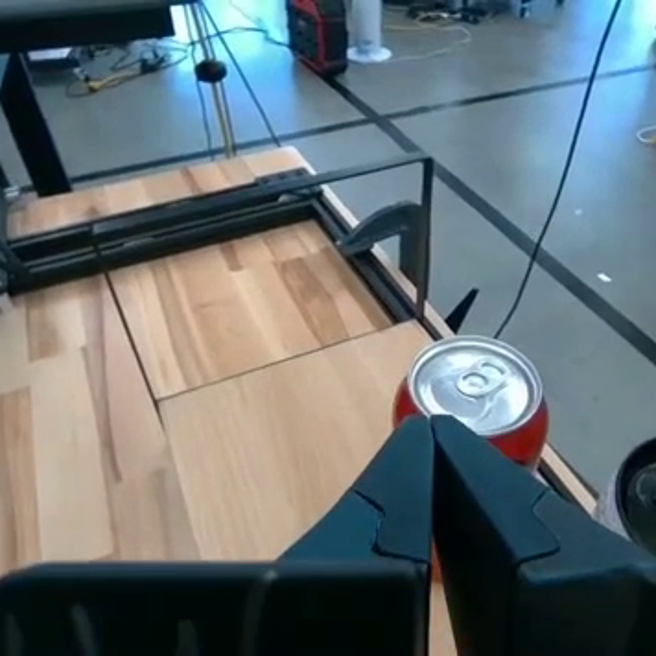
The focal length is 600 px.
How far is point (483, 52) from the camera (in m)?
3.696
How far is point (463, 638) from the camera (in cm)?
8.3
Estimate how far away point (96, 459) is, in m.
0.420
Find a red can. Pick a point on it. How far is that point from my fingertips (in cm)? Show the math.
Where the fingertips would meet: pixel (435, 436), depth ≈ 10.9 cm
Red can: pixel (470, 380), depth ≈ 24.5 cm
Ahead = object depth - fingertip depth = 24.5 - 10.9 = 13.6 cm
Right of the fingertips ≈ 2.8 cm
Down from the fingertips ≈ 0.0 cm
Straight-line distance = √(ahead² + right² + down²) = √(13.6² + 2.8² + 0.0²) = 13.9 cm
